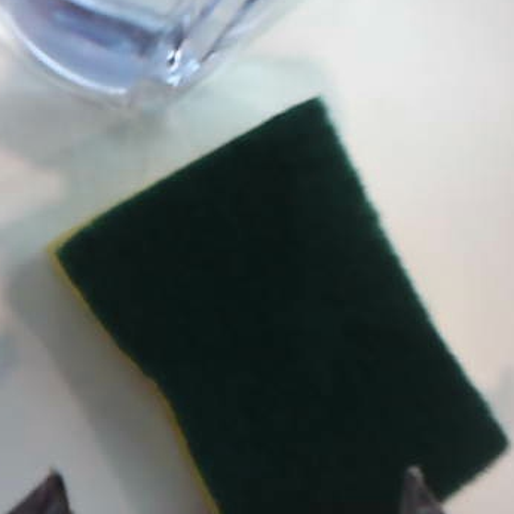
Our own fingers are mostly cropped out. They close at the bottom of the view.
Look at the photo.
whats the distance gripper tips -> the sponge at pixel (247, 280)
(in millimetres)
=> Around 59 mm.
